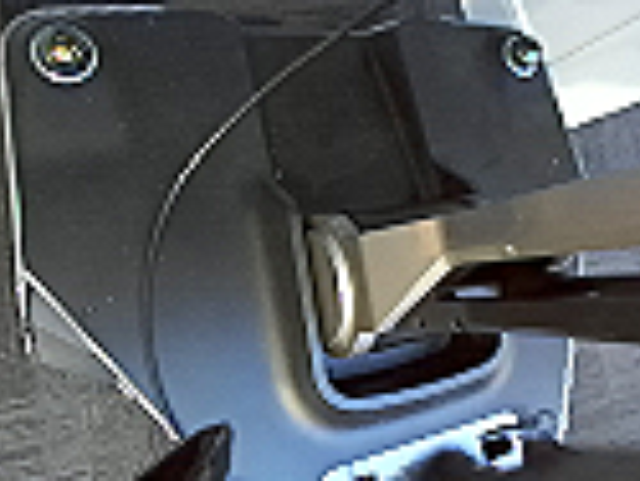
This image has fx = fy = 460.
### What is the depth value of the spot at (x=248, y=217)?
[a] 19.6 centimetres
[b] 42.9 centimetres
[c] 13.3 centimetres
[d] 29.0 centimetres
b

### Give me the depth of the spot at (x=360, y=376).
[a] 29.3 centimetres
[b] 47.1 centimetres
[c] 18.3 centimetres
b

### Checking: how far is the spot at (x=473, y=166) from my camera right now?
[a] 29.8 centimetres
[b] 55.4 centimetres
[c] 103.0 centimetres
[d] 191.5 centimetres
b

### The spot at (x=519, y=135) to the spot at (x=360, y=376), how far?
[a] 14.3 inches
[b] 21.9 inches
a

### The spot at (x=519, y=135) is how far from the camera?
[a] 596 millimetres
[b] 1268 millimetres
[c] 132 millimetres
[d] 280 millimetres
a

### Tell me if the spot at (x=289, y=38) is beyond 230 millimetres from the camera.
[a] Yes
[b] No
a

